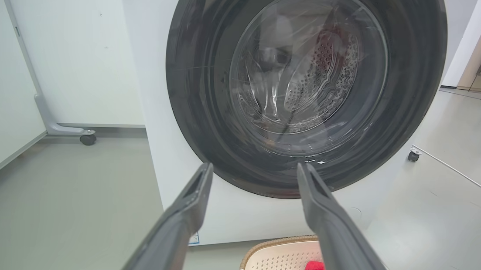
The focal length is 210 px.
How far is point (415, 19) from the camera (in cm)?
33.0
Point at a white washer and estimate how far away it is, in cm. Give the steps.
Position in the image: (244, 107)
Edges: (145, 120), (421, 120)
Size in pixels = 421 − 145 = 276 px
Real size ≈ 56.2 cm
Depth = focal length × real size ÷ size in pixels = 210 × 56.2 ÷ 276 = 42.8 cm
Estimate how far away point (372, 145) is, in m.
0.473
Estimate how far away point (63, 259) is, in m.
0.560
